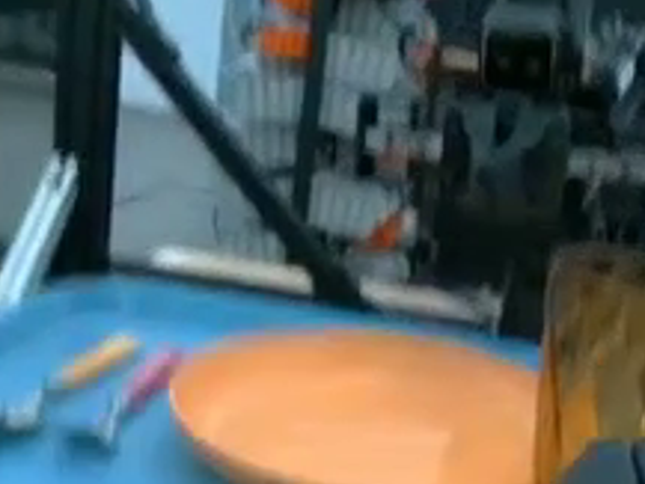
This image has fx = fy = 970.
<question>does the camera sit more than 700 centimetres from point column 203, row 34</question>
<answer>no</answer>
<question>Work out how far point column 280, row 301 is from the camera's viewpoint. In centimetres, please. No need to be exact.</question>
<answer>81 centimetres</answer>
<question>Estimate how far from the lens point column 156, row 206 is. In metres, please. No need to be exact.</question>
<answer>3.75 metres</answer>
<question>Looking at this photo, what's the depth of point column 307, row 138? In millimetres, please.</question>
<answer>2586 millimetres</answer>
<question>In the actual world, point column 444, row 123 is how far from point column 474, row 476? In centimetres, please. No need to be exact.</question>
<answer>20 centimetres</answer>
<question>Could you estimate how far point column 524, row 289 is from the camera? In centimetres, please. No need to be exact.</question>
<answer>71 centimetres</answer>
